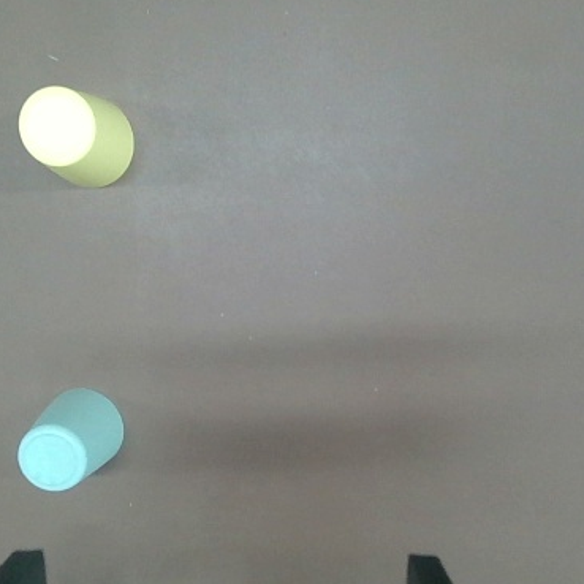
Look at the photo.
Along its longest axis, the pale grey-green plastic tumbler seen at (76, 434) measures 10 cm.
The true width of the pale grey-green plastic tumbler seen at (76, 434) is 6 cm.
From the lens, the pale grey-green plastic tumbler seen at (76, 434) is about 49 cm away.
